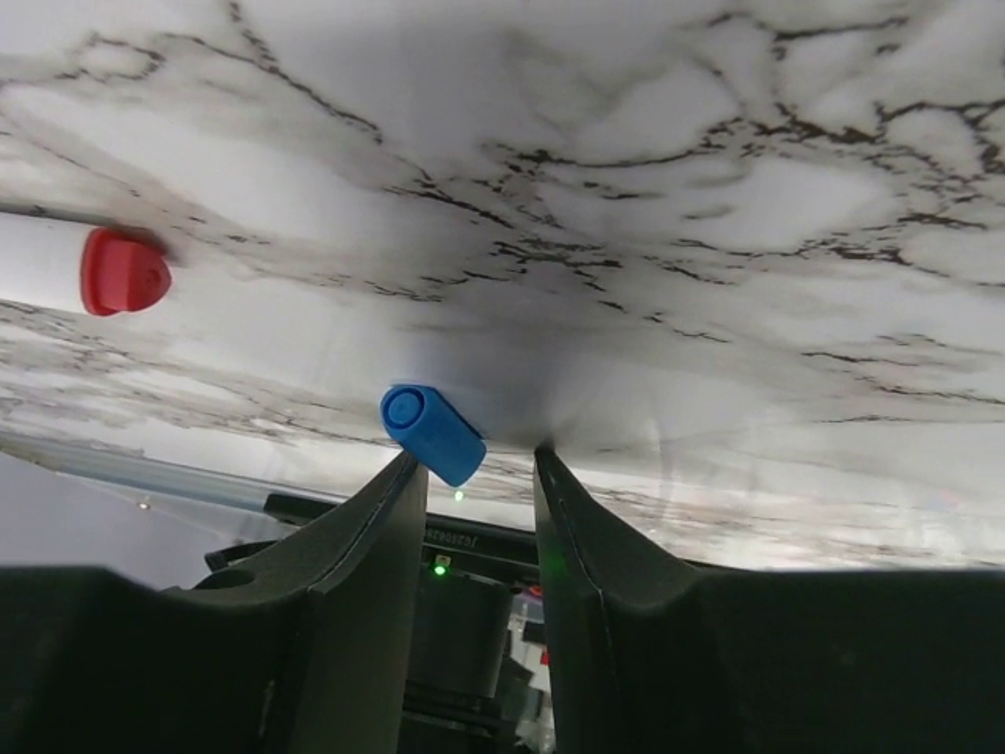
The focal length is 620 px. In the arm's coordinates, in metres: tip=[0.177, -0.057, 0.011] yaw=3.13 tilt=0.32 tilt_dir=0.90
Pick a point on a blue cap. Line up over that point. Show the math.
Blue cap: at (432, 435)
Going straight down, the gripper lands at: (480, 462)
Gap right in the image ≈ -0.008 m
Gap up in the image ≈ 0.024 m
Image right, in the arm's axes = (cos(yaw), sin(yaw)) = (cos(3.13), sin(3.13)) = (-1.000, 0.012)
Image up, in the arm's axes = (-sin(yaw), cos(yaw)) = (-0.012, -1.000)
Move = gap right * image right + gap up * image up = -0.008 * (-1.000, 0.012) + 0.024 * (-0.012, -1.000) = (0.008, -0.024) m
Target = tip + move = (0.177, -0.057) + (0.008, -0.024) = (0.185, -0.081) m
Length of the move = sqrt(0.008^2 + (-0.024)^2) = 0.025 m
Lined up before moving (within 0.02 m)? 0.025 >= 0.02, so no
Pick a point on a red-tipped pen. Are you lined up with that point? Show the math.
Red-tipped pen: at (79, 264)
Going straight down, the gripper lands at: (480, 462)
Gap right in the image ≈ -0.055 m
Gap up in the image ≈ 0.070 m
Image right, in the arm's axes = (cos(yaw), sin(yaw)) = (cos(3.13), sin(3.13)) = (-1.000, 0.012)
Image up, in the arm's axes = (-sin(yaw), cos(yaw)) = (-0.012, -1.000)
Move = gap right * image right + gap up * image up = -0.055 * (-1.000, 0.012) + 0.070 * (-0.012, -1.000) = (0.054, -0.071) m
Target = tip + move = (0.177, -0.057) + (0.054, -0.071) = (0.231, -0.128) m
Length of the move = sqrt(0.054^2 + (-0.071)^2) = 0.089 m
Lined up (within 0.02 m)? 0.089 >= 0.02, so no
